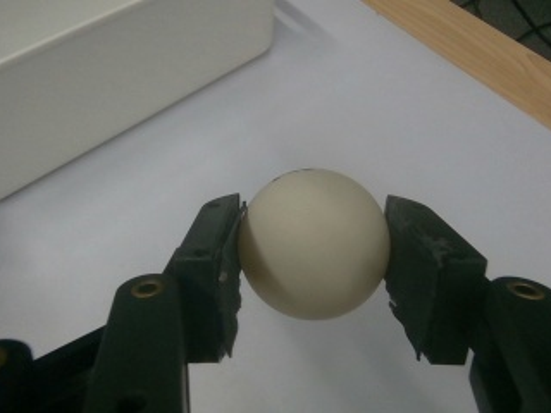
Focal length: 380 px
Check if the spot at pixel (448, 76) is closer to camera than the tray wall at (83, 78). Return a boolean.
false
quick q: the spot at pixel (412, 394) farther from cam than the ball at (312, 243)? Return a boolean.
true
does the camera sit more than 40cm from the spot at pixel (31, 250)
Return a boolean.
false
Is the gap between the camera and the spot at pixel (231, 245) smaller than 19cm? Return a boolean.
true
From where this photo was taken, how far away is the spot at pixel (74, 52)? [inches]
about 8.4in
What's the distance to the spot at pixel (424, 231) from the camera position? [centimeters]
about 8.0cm
